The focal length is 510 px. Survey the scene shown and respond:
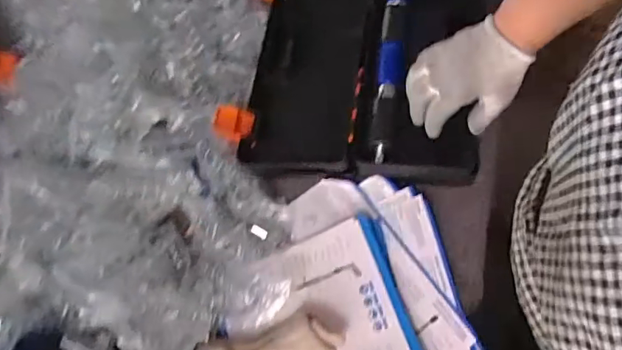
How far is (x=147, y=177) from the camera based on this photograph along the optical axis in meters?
0.637

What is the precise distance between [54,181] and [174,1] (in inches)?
11.60

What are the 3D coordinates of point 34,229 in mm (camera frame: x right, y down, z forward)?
(-298, 60, 615)

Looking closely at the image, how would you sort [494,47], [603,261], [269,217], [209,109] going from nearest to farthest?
[603,261] → [494,47] → [269,217] → [209,109]

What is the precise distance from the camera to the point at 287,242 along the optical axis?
23.95 inches

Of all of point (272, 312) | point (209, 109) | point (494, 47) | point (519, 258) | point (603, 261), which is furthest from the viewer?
point (209, 109)

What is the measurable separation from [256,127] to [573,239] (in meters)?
0.438

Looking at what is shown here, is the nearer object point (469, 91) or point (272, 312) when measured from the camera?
point (469, 91)

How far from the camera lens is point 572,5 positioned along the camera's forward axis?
0.420 m

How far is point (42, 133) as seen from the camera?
64.2 centimetres

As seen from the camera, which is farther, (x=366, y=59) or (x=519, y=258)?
(x=366, y=59)

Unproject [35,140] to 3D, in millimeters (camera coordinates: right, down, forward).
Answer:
(-309, -39, 640)

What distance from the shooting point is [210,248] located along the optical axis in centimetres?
60.8

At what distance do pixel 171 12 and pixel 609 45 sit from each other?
0.623m

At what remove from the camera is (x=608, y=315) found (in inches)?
9.46

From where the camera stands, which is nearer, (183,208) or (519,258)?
(519,258)

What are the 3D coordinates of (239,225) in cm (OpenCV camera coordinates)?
(-7.8, 5.7, 60.1)

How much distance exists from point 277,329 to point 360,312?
3.54 inches

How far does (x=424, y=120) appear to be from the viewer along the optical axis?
54.5 centimetres

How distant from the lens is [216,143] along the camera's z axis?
655 mm

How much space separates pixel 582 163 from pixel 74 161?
57.9cm

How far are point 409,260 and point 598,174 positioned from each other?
13.20 inches

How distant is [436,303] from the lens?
0.550 m
